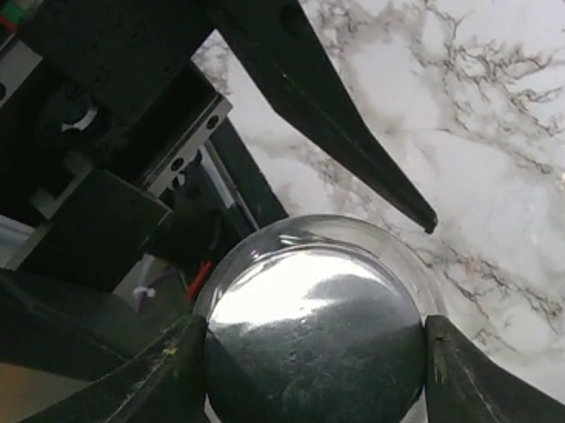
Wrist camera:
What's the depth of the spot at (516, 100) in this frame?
16.4 inches

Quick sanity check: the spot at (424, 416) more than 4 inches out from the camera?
yes

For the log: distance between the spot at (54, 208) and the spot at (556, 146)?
12.5 inches

